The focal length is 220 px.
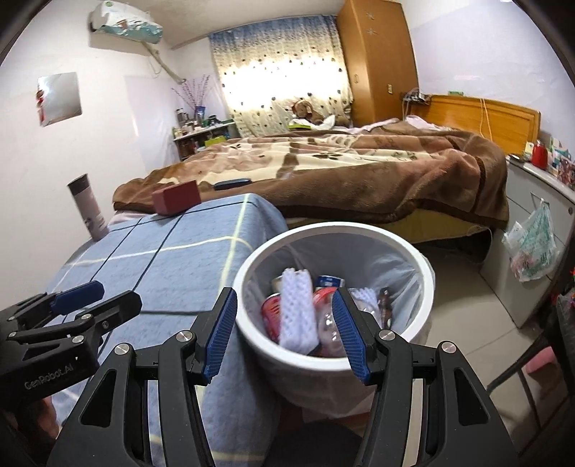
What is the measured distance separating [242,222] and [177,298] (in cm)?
19.7

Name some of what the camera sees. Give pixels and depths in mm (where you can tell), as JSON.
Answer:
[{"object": "clear plastic bottle", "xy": [327, 316]}, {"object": "plastic bag", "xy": [532, 252]}, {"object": "white bin", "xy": [323, 226], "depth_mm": 340}, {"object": "white foam net sleeve", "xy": [297, 305]}, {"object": "red can", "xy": [270, 313], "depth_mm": 261}]

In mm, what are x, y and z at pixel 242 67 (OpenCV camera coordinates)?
(-474, -2062, 2059)

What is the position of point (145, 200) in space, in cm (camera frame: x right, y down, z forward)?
(-53.5, -14.6, 74.1)

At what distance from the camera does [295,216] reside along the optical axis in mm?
670

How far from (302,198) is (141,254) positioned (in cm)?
46.0

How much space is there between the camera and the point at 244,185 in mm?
793

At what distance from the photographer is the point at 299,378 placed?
18.7cm

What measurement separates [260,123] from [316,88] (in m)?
0.818

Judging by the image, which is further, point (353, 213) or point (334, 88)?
point (334, 88)

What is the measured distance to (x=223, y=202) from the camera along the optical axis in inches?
19.96

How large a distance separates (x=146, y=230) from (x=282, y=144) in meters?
1.013

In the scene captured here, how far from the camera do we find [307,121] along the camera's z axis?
7.504 ft

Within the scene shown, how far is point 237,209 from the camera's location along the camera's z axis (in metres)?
0.457

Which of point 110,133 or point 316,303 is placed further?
point 110,133

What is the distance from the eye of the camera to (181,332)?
0.076m

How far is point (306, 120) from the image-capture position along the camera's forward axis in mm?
2296
